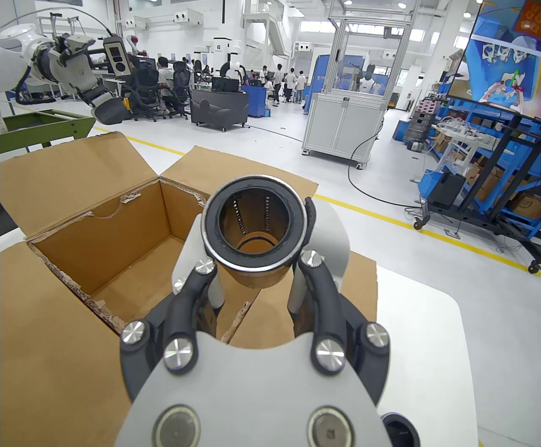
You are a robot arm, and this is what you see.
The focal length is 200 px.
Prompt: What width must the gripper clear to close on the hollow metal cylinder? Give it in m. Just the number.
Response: 0.048

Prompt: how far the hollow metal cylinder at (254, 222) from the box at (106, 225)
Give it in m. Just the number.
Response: 0.338

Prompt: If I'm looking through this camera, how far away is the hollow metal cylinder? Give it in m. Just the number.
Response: 0.122

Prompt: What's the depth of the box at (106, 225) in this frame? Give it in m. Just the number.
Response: 0.338

